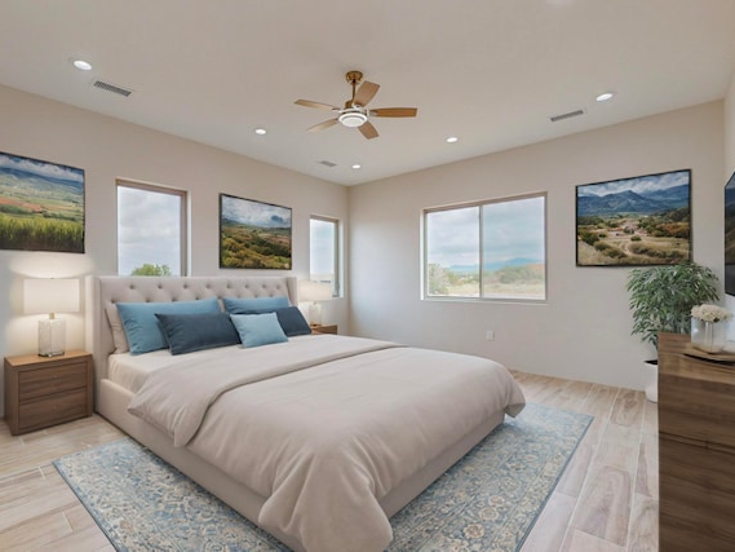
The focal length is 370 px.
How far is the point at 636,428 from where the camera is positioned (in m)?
2.92

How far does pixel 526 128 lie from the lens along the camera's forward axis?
13.0 feet

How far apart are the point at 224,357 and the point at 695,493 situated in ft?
8.78

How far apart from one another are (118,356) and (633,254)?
4989mm

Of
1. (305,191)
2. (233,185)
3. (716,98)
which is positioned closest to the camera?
(716,98)

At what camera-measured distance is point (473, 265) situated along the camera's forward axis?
510 cm

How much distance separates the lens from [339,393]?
200 centimetres

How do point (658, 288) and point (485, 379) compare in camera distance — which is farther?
point (658, 288)

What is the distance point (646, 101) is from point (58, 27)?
465 centimetres

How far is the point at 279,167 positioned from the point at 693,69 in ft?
14.4

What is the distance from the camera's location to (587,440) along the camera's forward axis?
273 centimetres

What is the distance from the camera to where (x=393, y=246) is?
227 inches

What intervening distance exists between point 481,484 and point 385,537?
0.99m

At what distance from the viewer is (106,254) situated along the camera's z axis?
3552mm

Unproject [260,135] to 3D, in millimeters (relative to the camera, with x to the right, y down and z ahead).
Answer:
(-1187, -1553, 4028)

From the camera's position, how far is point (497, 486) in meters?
2.13

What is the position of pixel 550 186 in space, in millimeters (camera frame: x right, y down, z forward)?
(2146, -1043, 4346)

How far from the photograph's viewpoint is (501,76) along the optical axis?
292cm

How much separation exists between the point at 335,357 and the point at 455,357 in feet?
3.11

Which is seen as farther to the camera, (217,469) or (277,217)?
(277,217)

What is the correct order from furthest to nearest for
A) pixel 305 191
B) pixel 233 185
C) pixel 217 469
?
pixel 305 191 > pixel 233 185 > pixel 217 469

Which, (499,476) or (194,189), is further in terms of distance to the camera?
(194,189)

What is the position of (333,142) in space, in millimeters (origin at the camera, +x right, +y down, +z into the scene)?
(-395, -1548, 4267)
